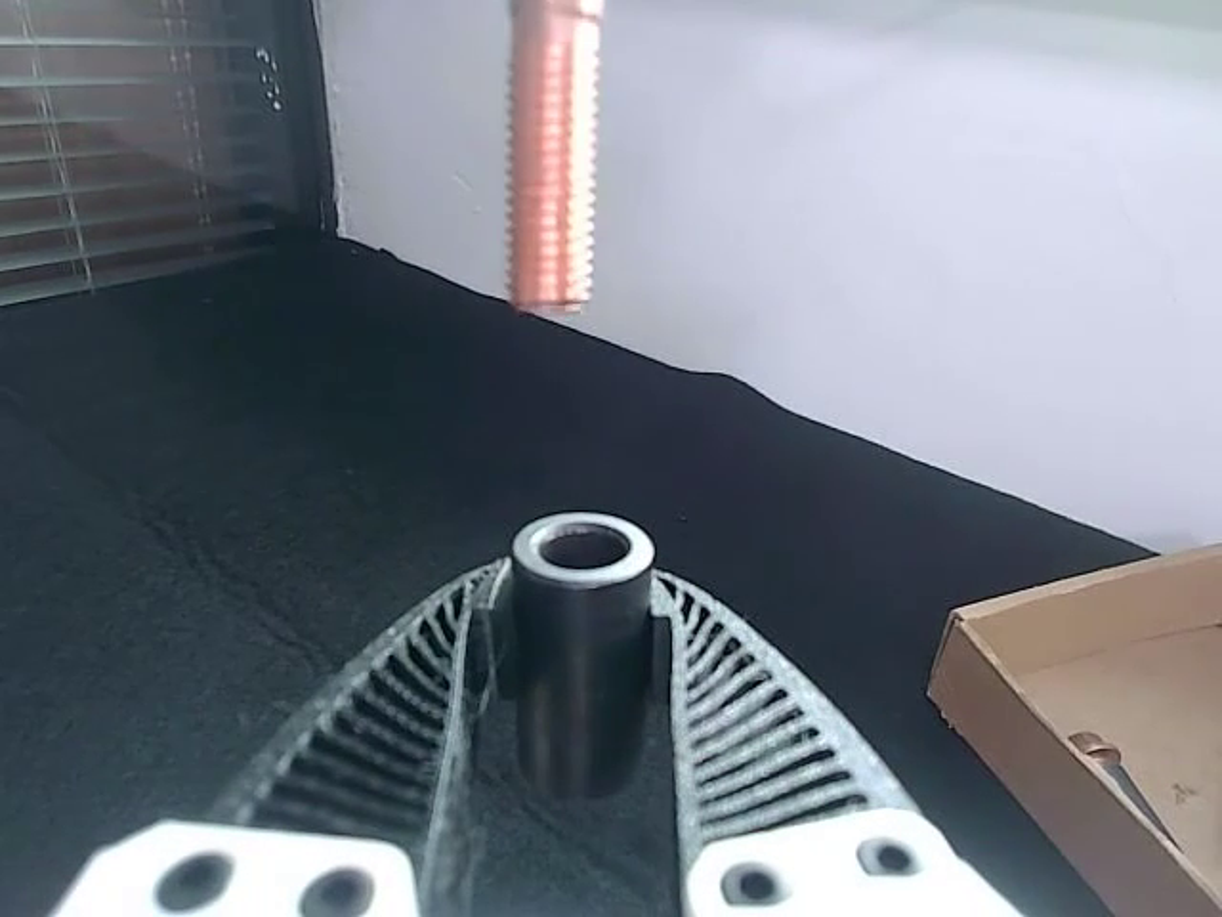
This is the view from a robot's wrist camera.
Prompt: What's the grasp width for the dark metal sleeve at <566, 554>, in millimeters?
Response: 19 mm

